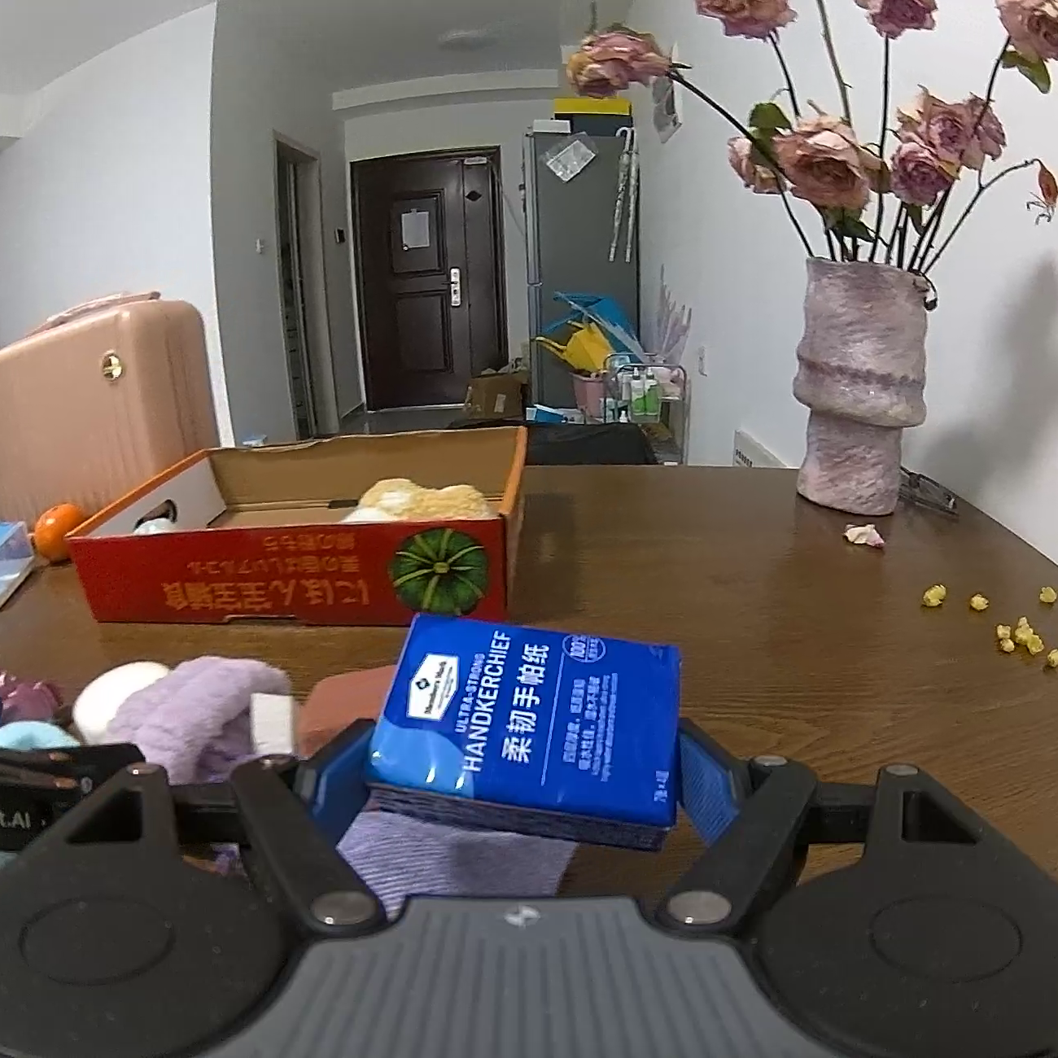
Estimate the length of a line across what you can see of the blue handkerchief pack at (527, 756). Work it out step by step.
Physical size ≈ 4.8 cm
Edges: (518, 833), (544, 629)
Size in the image = sqrt((544 - 518)^2 + (833 - 629)^2) = 206 px
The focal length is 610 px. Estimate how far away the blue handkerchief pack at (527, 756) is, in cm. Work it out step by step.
Depth = focal length * physical size / size in the image = 610 * 4.8 / 206 = 14.2 cm
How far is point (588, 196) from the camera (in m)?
2.494
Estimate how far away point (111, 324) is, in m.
0.448
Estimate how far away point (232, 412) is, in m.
2.620
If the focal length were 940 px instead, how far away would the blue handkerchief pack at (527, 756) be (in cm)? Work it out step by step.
Depth = focal length * physical size / size in the image = 940 * 4.8 / 206 = 21.9 cm
